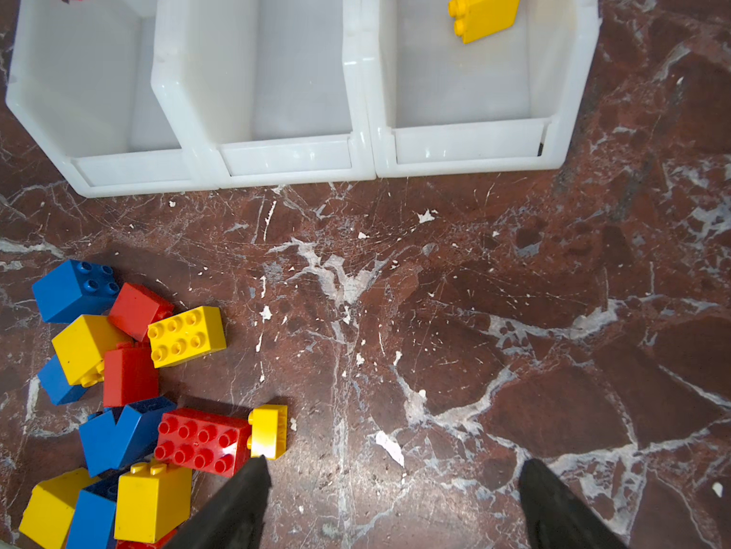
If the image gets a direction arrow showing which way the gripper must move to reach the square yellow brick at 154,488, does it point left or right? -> Left.
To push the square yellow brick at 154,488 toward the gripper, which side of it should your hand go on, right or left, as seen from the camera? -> Left.
